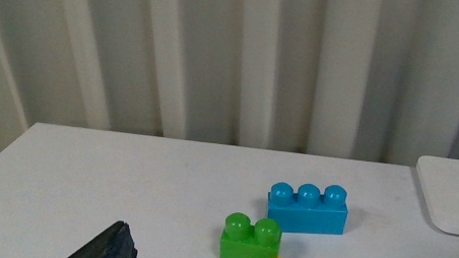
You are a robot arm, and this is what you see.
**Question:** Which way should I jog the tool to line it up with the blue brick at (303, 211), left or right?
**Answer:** Right.

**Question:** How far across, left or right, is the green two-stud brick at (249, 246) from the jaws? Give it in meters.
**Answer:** Left 0.019 m.

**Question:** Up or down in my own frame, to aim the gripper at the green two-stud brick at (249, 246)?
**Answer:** Down.

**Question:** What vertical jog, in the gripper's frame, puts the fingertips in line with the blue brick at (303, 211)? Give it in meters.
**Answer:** Down 0.231 m.

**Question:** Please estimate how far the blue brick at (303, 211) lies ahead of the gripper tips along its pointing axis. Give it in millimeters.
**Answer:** 314 mm.

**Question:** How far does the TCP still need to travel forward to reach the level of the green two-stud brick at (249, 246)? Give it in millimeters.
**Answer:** 252 mm.

